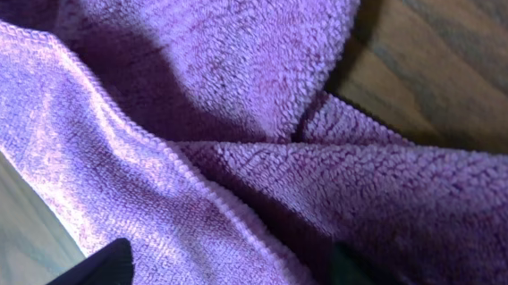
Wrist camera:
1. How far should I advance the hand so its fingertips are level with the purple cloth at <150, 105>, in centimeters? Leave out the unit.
5.6
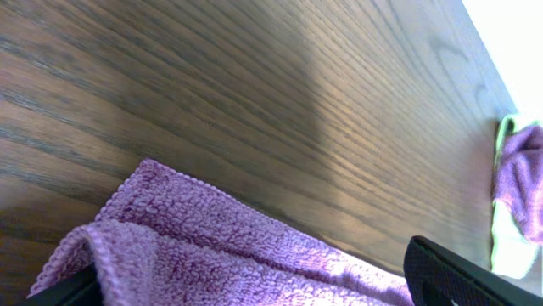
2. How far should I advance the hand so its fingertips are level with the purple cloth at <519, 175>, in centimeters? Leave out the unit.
25.8
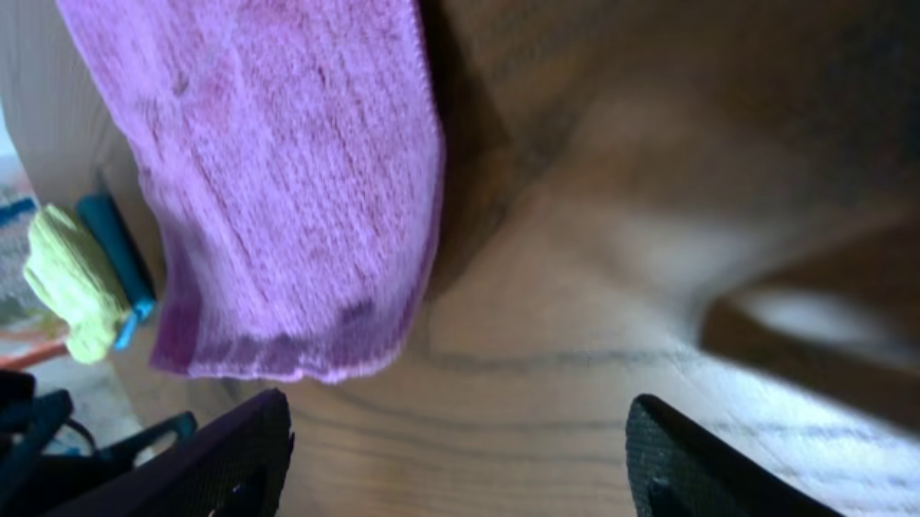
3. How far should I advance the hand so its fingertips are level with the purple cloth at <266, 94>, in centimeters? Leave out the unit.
12.1
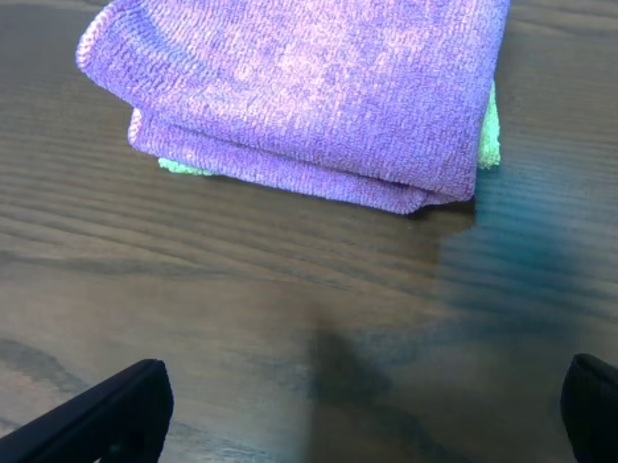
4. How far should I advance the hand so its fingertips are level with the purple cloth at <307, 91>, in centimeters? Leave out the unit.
9.1
